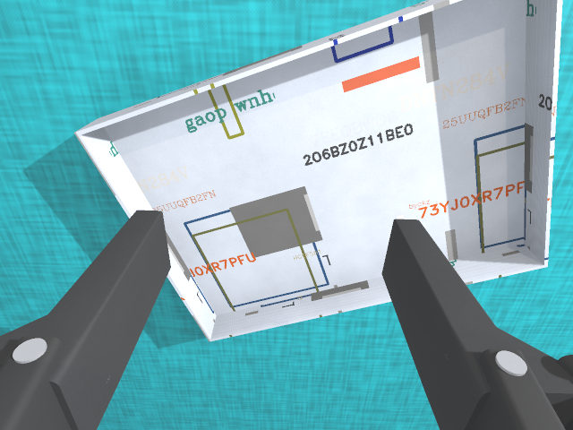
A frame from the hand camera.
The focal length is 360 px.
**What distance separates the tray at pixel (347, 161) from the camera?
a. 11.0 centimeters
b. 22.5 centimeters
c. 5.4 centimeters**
b

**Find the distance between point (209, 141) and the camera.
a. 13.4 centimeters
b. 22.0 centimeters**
b

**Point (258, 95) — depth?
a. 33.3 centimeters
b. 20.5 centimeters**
b

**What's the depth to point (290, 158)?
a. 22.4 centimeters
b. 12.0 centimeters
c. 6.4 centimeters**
a

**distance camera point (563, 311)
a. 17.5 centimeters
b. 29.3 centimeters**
b

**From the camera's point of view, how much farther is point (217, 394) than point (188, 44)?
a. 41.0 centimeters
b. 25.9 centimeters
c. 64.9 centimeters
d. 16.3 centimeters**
d

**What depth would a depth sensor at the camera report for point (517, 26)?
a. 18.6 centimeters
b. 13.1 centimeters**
a

